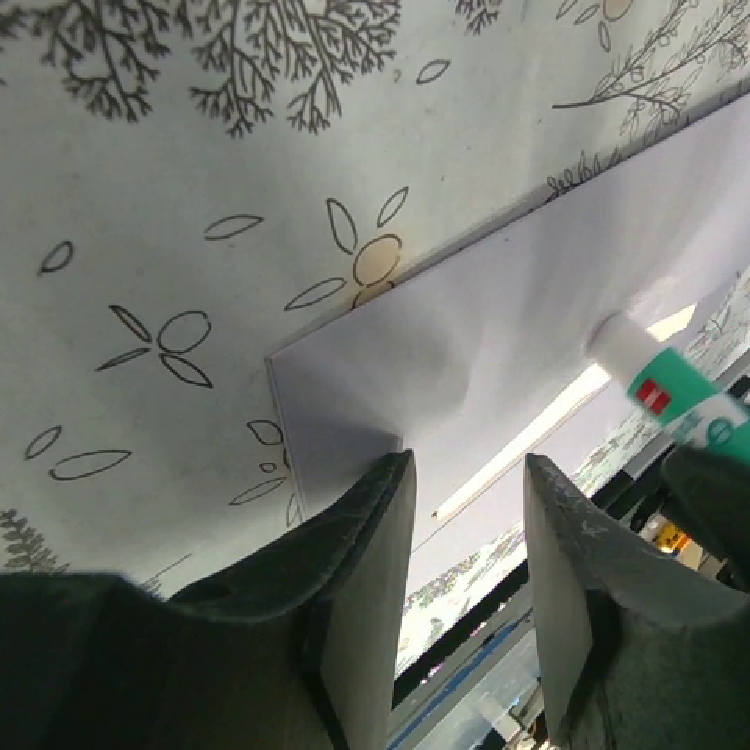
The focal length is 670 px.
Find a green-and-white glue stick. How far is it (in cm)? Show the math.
Position in the image: (705, 421)
Opposite edges: (692, 445), (732, 397)
Span in pixels = √((732 − 692)² + (445 − 397)²) = 62 px
Physical span ≈ 1.7 cm
Depth = focal length × physical span / span in pixels = 670 × 1.7 / 62 = 18.4 cm
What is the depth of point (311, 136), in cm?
7.9
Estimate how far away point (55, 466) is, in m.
0.081
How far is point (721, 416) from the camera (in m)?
0.180
